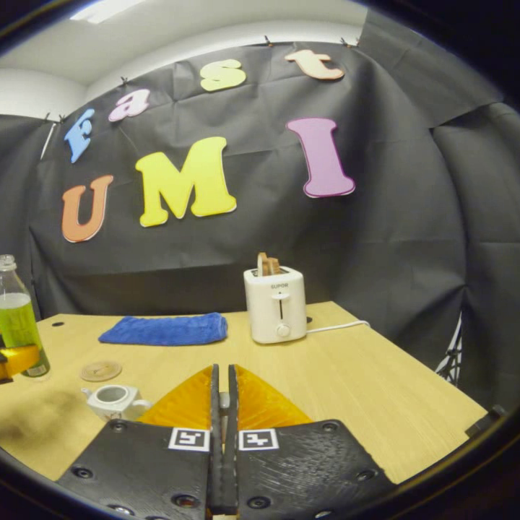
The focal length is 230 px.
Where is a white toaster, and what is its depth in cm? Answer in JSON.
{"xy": [274, 293], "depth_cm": 45.5}
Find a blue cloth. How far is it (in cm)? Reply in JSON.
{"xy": [185, 329], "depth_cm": 58.2}
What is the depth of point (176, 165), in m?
0.734
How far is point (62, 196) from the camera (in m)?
0.875
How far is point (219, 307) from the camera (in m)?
0.735
